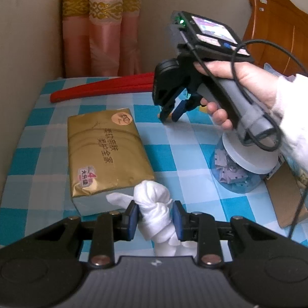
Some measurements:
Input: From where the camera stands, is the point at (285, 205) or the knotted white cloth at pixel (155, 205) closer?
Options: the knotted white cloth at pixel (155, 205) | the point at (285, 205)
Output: the knotted white cloth at pixel (155, 205)
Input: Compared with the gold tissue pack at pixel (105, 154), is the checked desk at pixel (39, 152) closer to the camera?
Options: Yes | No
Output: No
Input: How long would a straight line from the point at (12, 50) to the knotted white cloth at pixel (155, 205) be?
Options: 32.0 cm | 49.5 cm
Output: 32.0 cm
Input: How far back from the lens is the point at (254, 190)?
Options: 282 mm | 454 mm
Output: 282 mm
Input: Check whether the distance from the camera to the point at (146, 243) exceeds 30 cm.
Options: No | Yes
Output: No
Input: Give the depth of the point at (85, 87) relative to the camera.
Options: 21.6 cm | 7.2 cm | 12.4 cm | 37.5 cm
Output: 37.5 cm
